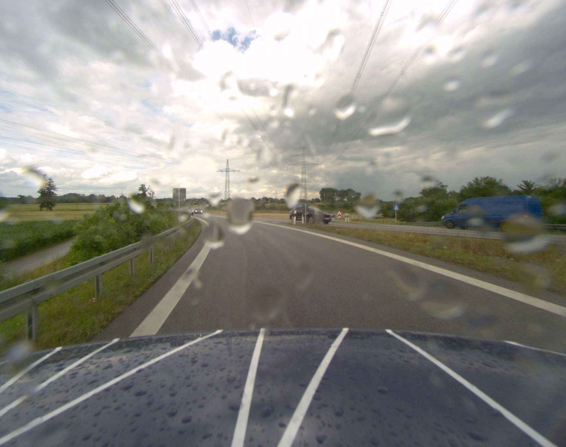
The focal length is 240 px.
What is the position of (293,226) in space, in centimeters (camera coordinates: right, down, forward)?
(62, 19, 1733)

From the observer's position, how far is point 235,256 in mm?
7769

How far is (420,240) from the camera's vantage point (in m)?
10.6

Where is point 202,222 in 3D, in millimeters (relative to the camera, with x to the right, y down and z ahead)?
(-7759, -73, 22465)

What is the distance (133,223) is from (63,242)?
1186 inches

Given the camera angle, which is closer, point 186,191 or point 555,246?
point 555,246

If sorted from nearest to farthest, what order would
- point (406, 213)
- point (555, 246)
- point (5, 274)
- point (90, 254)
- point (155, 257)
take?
point (155, 257), point (90, 254), point (555, 246), point (5, 274), point (406, 213)

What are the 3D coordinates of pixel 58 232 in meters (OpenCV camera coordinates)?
(-31.54, 1.30, 31.70)

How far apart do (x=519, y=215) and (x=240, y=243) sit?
19.6 meters

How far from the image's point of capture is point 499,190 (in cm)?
7226

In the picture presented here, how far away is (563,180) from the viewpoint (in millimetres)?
30571

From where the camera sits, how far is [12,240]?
24.8 metres

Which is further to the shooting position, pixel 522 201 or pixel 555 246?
pixel 522 201

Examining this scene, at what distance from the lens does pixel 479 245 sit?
393 inches

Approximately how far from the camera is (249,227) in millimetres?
17303

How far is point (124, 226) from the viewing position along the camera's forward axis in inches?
415

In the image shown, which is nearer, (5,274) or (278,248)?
(278,248)

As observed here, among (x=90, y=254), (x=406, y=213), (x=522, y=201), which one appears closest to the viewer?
(x=90, y=254)

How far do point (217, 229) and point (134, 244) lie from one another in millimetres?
6200

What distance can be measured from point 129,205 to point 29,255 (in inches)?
830

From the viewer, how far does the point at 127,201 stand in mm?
11473

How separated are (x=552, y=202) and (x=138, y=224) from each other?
24801 mm

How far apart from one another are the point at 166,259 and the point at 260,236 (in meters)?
5.29
